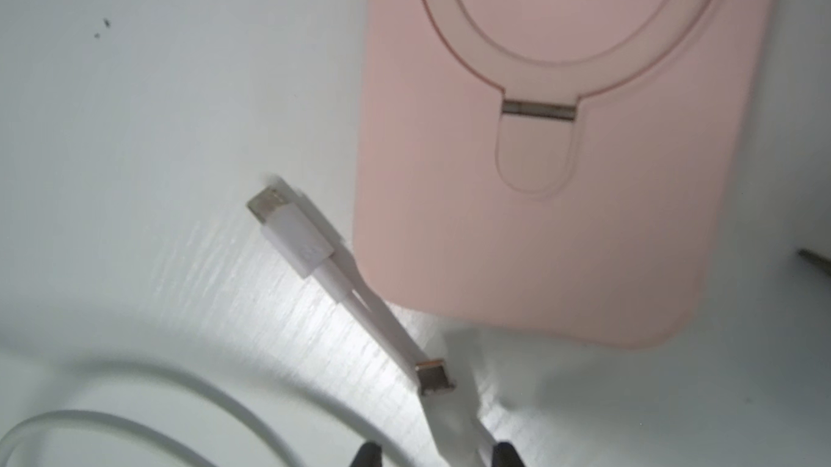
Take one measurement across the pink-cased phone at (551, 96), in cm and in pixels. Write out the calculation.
Actual size ≈ 7.6 cm
Edge pixels: (364, 84), (744, 109)
Apparent size = sqrt((744 - 364)^2 + (109 - 84)^2) = 381 px
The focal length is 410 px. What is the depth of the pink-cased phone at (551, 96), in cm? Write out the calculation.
Distance = focal length * actual size / apparent size = 410 * 7.6 / 381 = 8.2 cm
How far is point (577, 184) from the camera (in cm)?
8.7
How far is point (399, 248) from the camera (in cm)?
9.7
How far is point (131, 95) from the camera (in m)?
0.111
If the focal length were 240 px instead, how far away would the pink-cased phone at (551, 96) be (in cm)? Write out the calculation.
Distance = focal length * actual size / apparent size = 240 * 7.6 / 381 = 4.8 cm
